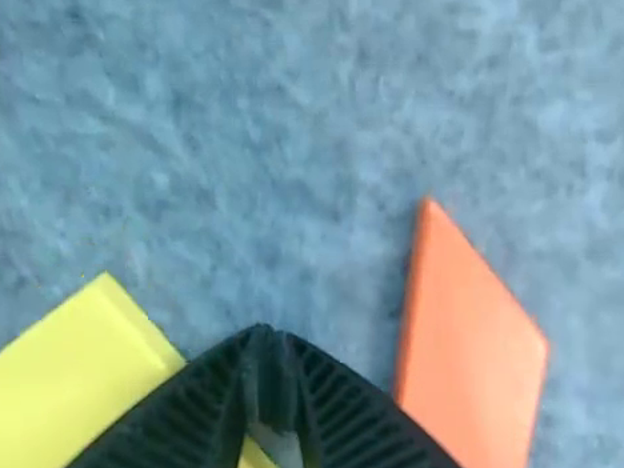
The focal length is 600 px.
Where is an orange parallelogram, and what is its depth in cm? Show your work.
Location: (474, 354)
Edges: (401, 347), (544, 368)
Apparent size = √((544 - 401)² + (368 - 347)²) = 145 px
Real size ≈ 2.5 cm
Depth = focal length · real size / apparent size = 600 · 2.5 / 145 = 10.3 cm
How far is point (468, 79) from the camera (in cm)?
10.1
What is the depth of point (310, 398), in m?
0.099
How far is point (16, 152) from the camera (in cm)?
10.6
